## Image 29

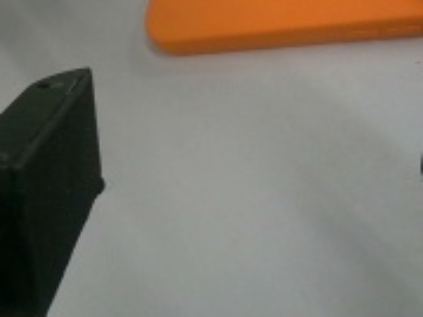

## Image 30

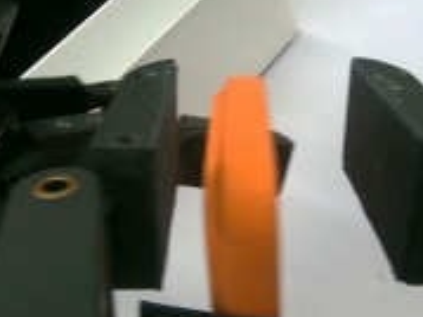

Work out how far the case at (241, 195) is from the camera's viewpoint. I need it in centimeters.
10 cm
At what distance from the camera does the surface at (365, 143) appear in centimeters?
10 cm
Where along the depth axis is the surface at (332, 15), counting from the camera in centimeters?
43 cm
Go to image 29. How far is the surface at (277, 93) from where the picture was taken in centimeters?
19 cm
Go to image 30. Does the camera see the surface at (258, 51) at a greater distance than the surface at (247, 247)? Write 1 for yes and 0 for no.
1
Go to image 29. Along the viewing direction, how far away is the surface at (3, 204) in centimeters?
7 cm
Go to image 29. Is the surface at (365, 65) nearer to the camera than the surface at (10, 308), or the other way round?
the surface at (10, 308)
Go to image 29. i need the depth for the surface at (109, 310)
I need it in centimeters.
18 cm
